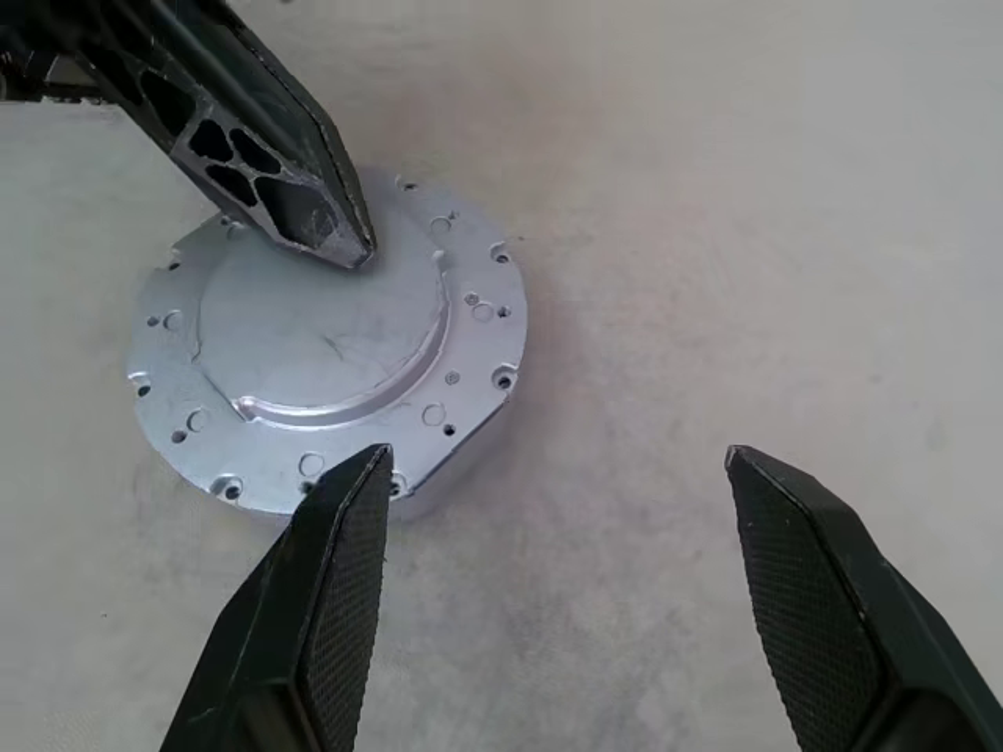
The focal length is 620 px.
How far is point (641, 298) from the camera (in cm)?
20.2
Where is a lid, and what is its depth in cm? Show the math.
Position in the image: (314, 337)
Opposite edges: (131, 349), (525, 334)
Apparent size = sqrt((525 - 131)**2 + (349 - 334)**2) = 394 px
Real size ~ 9.0 cm
Distance = focal length * real size / apparent size = 620 * 9.0 / 394 = 14.2 cm
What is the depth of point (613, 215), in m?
0.216
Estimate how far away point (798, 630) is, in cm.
7.7
